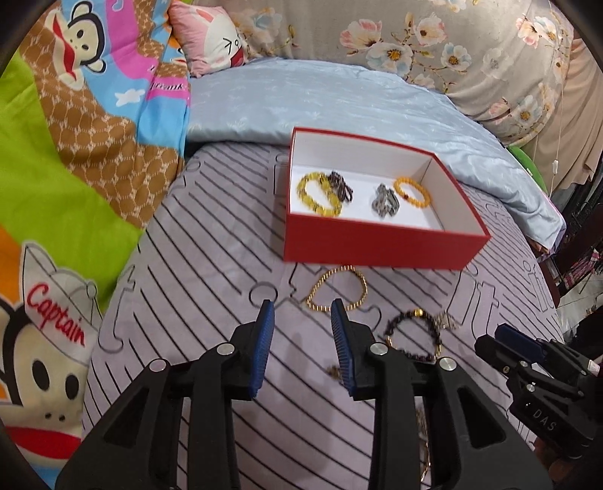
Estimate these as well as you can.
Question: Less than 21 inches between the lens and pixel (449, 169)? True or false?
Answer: True

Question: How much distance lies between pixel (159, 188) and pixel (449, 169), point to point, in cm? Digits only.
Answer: 51.9

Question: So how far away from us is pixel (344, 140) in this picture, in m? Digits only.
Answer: 0.307

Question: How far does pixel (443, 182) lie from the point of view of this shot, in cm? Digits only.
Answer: 29.3

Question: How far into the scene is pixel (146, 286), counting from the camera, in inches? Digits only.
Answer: 7.3

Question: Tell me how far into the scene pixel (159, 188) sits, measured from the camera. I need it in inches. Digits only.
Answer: 12.1

